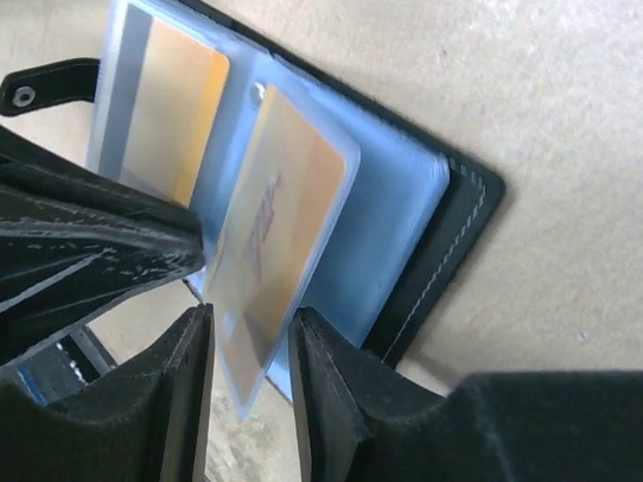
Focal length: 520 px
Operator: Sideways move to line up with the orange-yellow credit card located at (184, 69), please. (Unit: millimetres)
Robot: 22 millimetres left
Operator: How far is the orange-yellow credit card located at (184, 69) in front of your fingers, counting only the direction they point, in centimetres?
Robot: Roughly 7 centimetres
